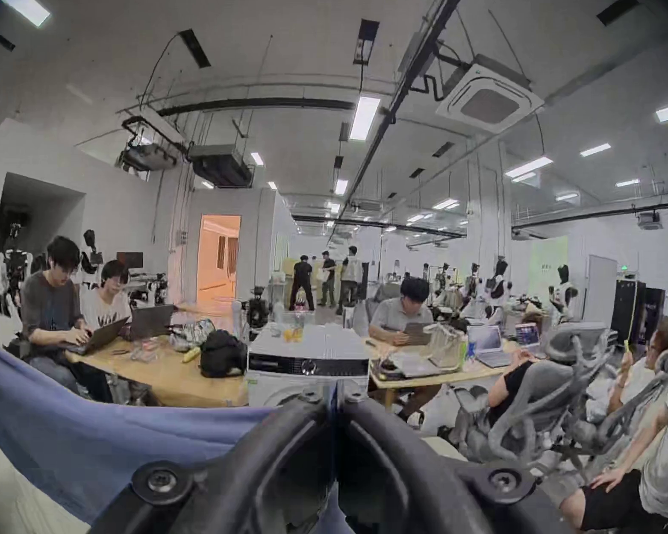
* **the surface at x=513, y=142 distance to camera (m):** 4.82
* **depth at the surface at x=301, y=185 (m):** 8.25
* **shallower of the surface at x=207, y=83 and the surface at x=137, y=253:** surface at x=207, y=83
